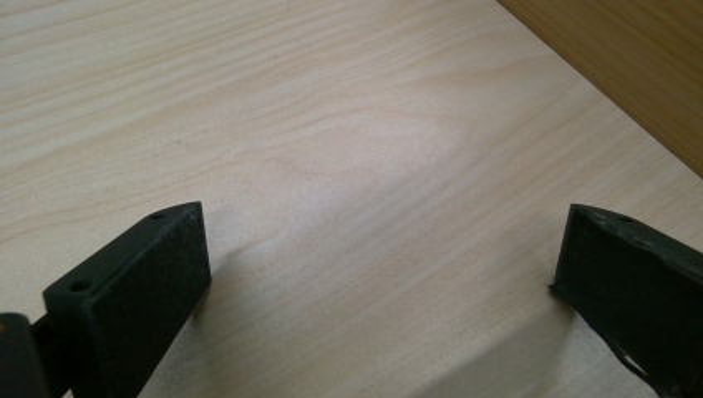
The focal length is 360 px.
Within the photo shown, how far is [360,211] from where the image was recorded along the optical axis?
0.104 meters

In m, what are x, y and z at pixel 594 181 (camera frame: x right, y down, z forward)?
(0.074, -0.005, 0.108)

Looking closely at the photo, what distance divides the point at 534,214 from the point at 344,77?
0.077m

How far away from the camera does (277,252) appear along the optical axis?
0.099m

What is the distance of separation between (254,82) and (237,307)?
78mm

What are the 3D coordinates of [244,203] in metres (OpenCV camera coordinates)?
(-0.031, 0.001, 0.106)

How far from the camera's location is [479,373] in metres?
0.085

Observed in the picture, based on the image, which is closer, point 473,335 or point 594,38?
point 473,335

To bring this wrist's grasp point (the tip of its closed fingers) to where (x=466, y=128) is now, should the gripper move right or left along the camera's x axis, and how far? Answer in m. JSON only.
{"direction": "right", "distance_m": 0.028}

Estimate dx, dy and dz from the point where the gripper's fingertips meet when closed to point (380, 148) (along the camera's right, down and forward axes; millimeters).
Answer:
(-1, -22, 1)

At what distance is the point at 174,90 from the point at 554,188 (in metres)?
0.129

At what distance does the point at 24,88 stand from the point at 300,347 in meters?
0.134

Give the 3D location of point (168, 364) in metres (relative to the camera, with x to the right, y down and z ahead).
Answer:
(-0.044, 0.040, 0.086)

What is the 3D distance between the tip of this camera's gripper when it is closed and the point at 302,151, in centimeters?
3.3

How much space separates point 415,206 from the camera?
10.5cm

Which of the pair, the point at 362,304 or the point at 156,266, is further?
the point at 362,304

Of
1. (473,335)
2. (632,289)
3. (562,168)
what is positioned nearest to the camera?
(632,289)

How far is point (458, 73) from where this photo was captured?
12.8 cm

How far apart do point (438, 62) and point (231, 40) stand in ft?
0.258

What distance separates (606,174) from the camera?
10.9cm

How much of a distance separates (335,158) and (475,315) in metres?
0.060

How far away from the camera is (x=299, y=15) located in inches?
5.62

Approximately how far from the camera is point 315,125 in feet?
0.388

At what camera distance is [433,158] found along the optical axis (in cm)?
11.2

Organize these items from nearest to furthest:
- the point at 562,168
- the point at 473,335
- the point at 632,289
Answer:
the point at 632,289 → the point at 473,335 → the point at 562,168

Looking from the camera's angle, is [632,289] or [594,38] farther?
[594,38]

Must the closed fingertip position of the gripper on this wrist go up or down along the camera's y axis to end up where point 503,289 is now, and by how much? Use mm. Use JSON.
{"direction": "down", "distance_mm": 17}
